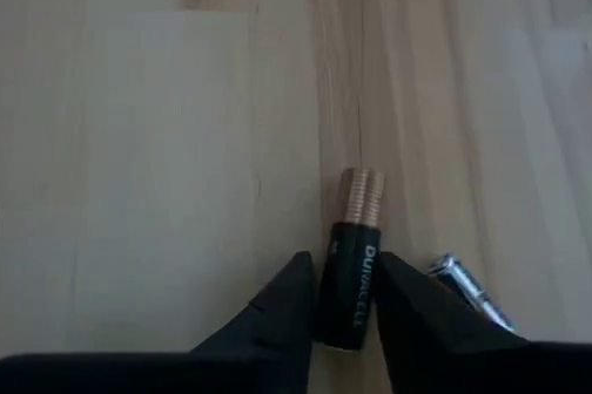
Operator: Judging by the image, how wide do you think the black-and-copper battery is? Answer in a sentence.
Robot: To fit around the black-and-copper battery, the fingers should spread 13 millimeters.
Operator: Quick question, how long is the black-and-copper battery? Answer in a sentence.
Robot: The length of the black-and-copper battery is about 48 millimeters.
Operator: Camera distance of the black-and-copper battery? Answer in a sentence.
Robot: The distance from the camera to the black-and-copper battery is 99 millimeters.
